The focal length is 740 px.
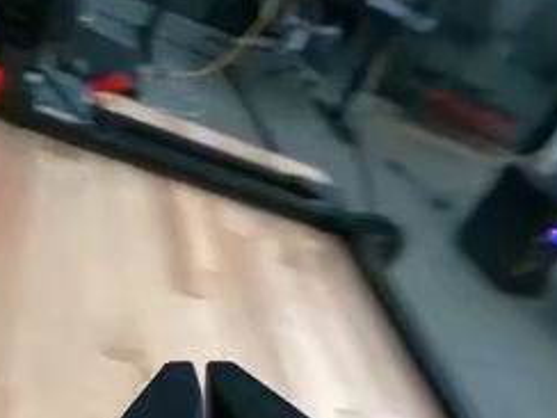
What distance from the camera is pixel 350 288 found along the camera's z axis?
0.689 metres

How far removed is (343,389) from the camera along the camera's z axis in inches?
21.05

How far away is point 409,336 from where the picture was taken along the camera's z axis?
642mm

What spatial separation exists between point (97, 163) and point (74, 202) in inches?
3.63

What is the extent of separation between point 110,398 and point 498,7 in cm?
460.5

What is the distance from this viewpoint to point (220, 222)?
67.6 centimetres

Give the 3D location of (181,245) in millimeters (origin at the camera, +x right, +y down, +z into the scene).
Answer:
(-80, 30, 606)

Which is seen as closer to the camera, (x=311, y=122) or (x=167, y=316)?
(x=167, y=316)

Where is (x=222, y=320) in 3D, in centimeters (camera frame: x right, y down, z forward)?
(-4.1, 8.1, 53.5)

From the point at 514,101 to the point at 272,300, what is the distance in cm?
446.0

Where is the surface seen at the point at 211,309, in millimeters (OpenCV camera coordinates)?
(-50, 74, 541)

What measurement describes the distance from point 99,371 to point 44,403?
0.168 ft

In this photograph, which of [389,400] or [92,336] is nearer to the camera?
[92,336]

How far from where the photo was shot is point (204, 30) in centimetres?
460.8

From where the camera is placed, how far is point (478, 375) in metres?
2.757

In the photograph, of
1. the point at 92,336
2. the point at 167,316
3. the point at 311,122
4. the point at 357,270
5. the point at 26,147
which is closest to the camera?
the point at 92,336

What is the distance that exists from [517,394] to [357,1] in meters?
2.482

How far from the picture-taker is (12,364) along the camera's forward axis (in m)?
0.384

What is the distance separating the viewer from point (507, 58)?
472.9 centimetres

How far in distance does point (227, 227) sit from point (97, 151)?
0.141 meters

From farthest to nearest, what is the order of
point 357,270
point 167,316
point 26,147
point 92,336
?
point 357,270 > point 26,147 > point 167,316 > point 92,336

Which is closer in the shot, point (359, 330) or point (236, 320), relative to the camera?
point (236, 320)

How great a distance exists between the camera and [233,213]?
2.331 ft
